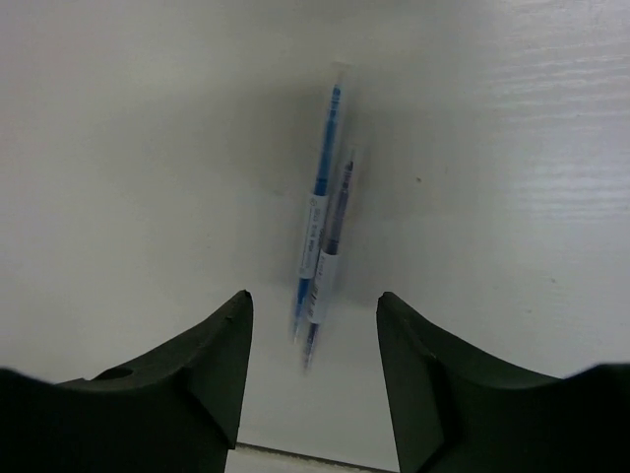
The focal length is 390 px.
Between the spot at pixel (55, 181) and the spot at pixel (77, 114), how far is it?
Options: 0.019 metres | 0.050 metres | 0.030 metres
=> 0.050 metres
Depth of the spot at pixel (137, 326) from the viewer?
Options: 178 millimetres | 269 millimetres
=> 269 millimetres
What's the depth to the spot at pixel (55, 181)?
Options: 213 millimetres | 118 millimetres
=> 213 millimetres
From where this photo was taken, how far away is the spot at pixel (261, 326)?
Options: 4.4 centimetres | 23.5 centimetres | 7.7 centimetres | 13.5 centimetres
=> 23.5 centimetres
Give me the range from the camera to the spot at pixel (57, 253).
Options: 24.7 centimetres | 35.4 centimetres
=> 24.7 centimetres
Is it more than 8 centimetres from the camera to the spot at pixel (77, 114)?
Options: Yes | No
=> Yes
